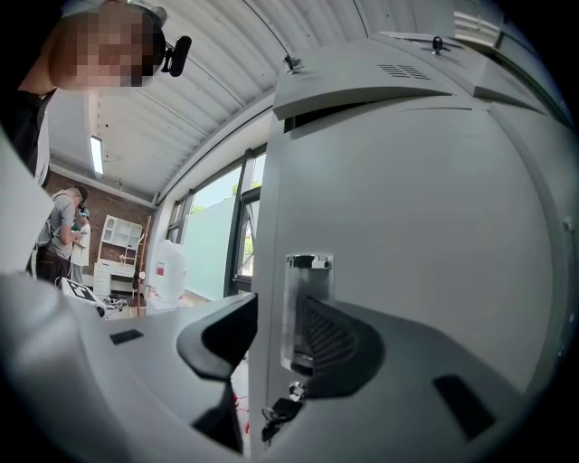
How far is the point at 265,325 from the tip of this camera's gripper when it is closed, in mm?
44

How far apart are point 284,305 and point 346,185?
4.74 inches

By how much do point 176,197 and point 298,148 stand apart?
3711 millimetres

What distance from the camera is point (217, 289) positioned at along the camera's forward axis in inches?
54.64

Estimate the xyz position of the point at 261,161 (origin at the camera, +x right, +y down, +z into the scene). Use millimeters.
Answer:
(-298, -845, 1554)

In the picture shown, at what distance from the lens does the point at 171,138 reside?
150.5cm

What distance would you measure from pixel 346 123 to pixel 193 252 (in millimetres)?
2343

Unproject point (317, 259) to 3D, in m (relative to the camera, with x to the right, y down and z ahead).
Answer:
(0.028, 0.024, 0.113)

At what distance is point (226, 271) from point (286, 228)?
124.0 centimetres

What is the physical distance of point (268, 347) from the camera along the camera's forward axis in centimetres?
11.0

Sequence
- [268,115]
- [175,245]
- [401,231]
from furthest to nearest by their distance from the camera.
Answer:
1. [268,115]
2. [175,245]
3. [401,231]

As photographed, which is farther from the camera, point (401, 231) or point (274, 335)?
point (274, 335)

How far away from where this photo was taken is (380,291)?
8.0 cm

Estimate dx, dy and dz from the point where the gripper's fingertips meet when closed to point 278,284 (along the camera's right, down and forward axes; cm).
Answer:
(0.0, -0.2, 1.7)

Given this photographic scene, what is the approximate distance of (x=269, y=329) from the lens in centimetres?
11.5

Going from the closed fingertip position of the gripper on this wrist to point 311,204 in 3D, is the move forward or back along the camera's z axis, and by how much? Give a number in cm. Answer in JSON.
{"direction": "forward", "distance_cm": 2.1}

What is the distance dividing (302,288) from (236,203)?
1.41m

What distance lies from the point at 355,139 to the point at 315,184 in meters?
0.07

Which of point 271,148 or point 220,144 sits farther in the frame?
point 220,144

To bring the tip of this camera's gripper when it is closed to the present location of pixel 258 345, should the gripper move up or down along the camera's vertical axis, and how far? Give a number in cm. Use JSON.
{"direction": "down", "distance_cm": 6.7}

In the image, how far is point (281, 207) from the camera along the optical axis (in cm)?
14.5

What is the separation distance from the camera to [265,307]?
0.408 feet

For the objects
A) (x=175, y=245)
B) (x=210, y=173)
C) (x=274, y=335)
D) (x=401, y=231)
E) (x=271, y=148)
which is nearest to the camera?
(x=401, y=231)

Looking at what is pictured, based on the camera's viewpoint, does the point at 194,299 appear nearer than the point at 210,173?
Yes

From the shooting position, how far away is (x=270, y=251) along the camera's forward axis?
0.454 feet

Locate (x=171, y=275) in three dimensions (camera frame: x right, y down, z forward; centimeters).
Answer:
(-86.8, 34.2, 83.9)

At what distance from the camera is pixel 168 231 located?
2.72 m
